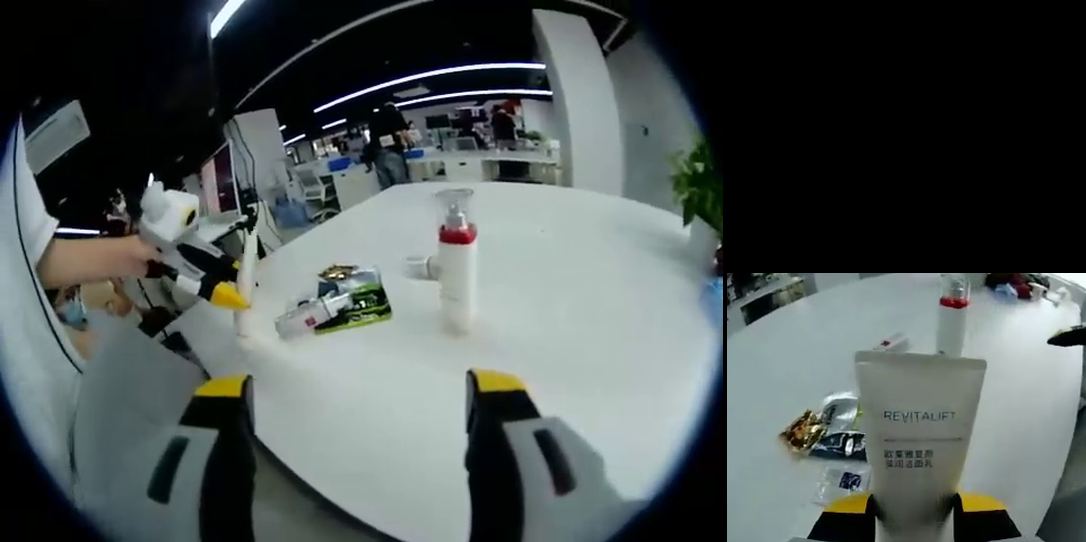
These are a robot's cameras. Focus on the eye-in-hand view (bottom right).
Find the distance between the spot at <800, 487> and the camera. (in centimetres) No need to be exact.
The camera depth at the spot at <800, 487> is 20 centimetres.
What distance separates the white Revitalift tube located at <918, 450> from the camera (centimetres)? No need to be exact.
In camera coordinates, the white Revitalift tube located at <918, 450> has a depth of 9 centimetres.
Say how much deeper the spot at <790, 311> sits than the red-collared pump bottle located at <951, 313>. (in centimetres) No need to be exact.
From the camera, the spot at <790, 311> is more distant than the red-collared pump bottle located at <951, 313> by 43 centimetres.
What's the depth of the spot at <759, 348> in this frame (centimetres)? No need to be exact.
From the viewpoint of this photo, the spot at <759, 348> is 47 centimetres away.
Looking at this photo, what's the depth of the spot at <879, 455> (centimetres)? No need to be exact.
From the viewpoint of this photo, the spot at <879, 455> is 9 centimetres away.
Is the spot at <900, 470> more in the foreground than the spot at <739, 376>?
Yes
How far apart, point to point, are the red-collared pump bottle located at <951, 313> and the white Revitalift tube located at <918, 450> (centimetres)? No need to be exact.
The segment joining the red-collared pump bottle located at <951, 313> and the white Revitalift tube located at <918, 450> has a length of 24 centimetres.
